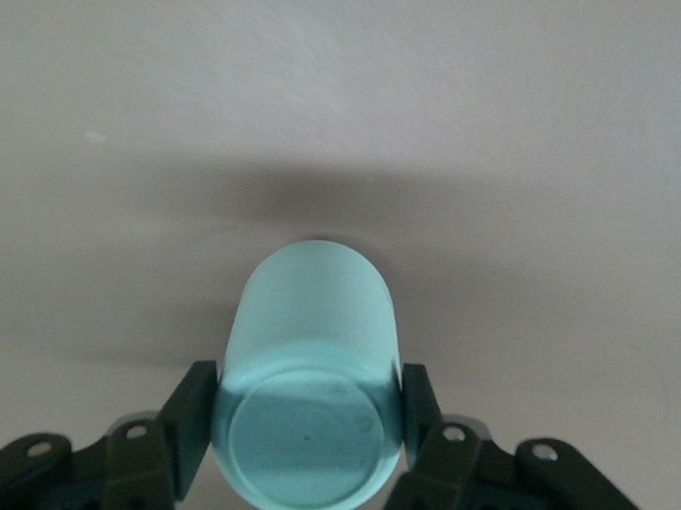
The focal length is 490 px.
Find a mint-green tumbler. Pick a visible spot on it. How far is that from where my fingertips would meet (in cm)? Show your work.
Where the fingertips would meet: at (312, 388), depth ≈ 16.4 cm
Mint-green tumbler: at (309, 409), depth ≈ 12.7 cm
Ahead = object depth − fingertip depth = 12.7 − 16.4 = -3.7 cm
Right of the fingertips ≈ 0.2 cm
Down from the fingertips ≈ -0.8 cm
Total distance = √(ahead² + right² + down²) = √((-3.7)² + 0.2² + (-0.8)²) = 3.8 cm
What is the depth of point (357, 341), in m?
0.136
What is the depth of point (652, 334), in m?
0.274
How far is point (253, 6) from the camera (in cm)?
23.5
